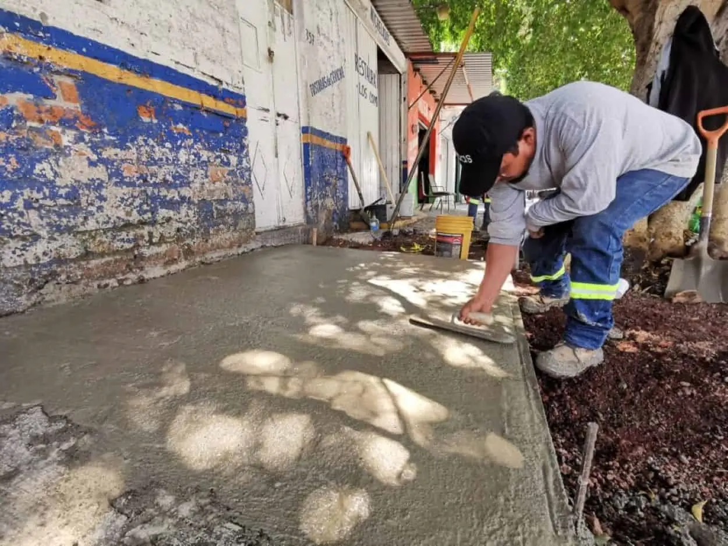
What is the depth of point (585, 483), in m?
0.833
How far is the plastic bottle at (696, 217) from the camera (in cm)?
410.0
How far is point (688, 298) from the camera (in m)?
2.734
